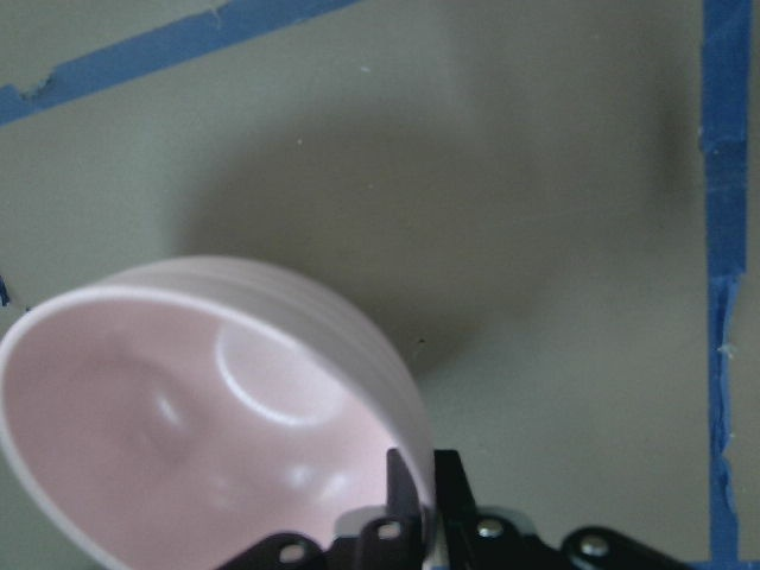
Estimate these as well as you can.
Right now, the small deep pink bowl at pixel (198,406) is 82 millimeters from the gripper tips.
